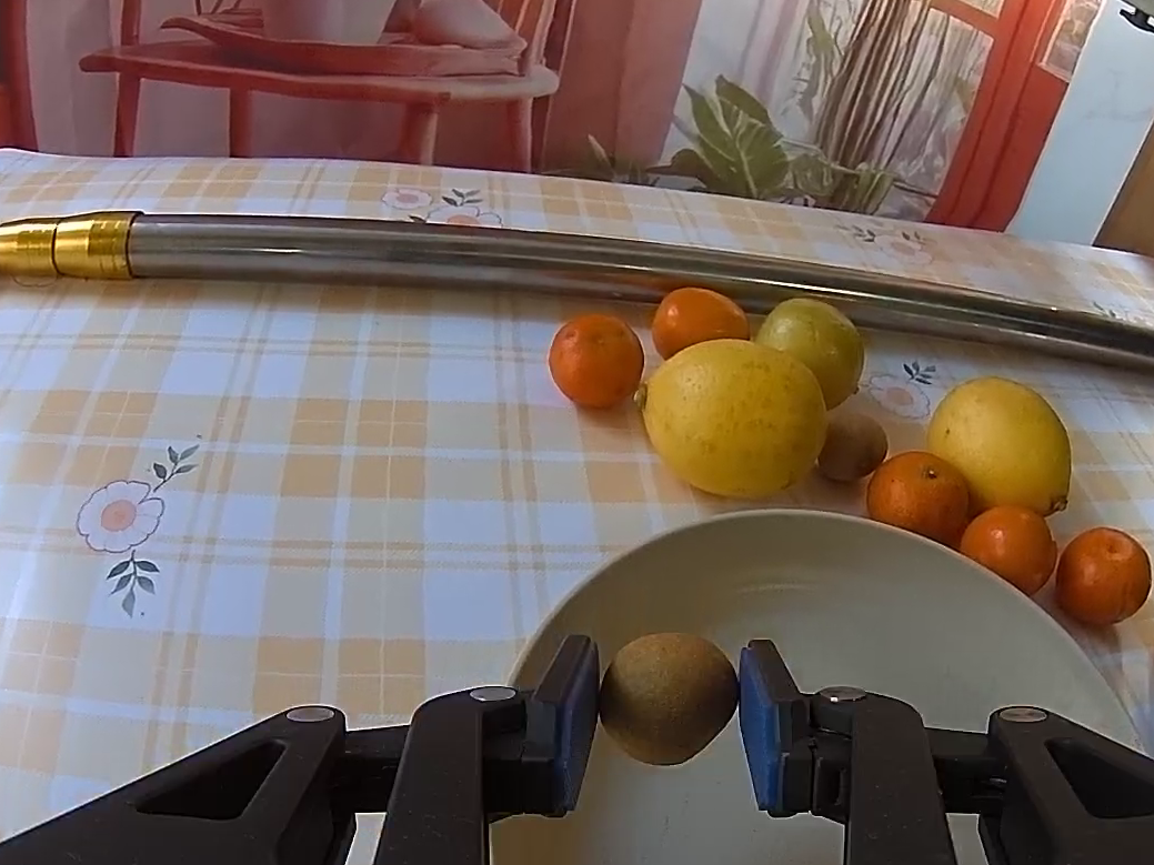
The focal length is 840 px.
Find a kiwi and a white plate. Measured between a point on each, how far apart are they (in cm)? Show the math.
Kiwi: pixel (669, 698), depth: about 13.9 cm
White plate: pixel (902, 599), depth: about 26.2 cm
Difference across the image: about 7.7 cm
Depth difference = 26.2 - 13.9 = 12.3 cm
Straight-line distance = sqrt(difference across the image^2 + depth difference^2) = sqrt(7.7^2 + 12.3^2) = 14.5 cm
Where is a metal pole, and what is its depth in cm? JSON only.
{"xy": [569, 265], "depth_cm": 35.1}
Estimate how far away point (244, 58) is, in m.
0.626
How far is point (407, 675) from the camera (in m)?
0.219
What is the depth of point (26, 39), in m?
0.541
